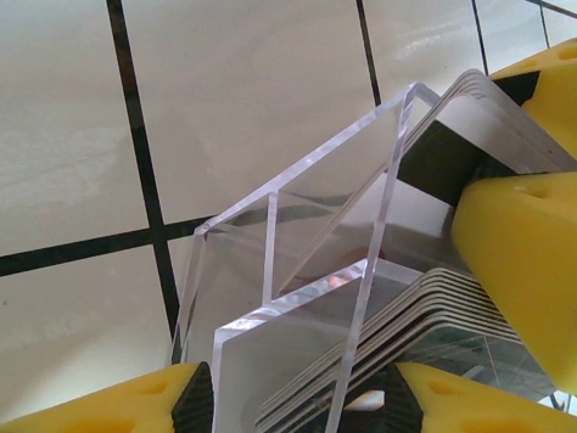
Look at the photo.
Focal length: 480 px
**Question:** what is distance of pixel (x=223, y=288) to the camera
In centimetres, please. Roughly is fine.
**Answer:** ~13 centimetres

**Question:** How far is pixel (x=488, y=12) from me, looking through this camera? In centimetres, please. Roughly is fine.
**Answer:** ~26 centimetres

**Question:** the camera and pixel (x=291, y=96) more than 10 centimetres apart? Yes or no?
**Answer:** yes

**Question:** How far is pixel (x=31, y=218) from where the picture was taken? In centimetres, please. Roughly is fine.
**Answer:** ~10 centimetres

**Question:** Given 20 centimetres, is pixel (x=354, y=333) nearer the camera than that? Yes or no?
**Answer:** yes

